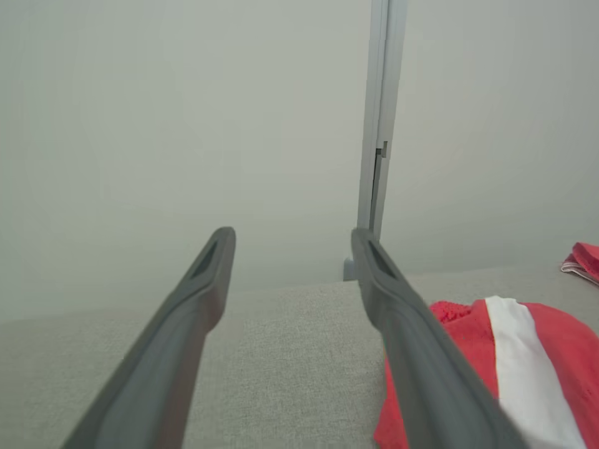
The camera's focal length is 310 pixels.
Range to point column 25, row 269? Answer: 63 cm
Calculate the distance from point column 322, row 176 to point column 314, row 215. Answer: 9 cm
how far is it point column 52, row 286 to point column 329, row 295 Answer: 63 cm
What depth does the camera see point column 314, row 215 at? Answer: 65 cm
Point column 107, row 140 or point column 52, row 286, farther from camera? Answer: point column 52, row 286
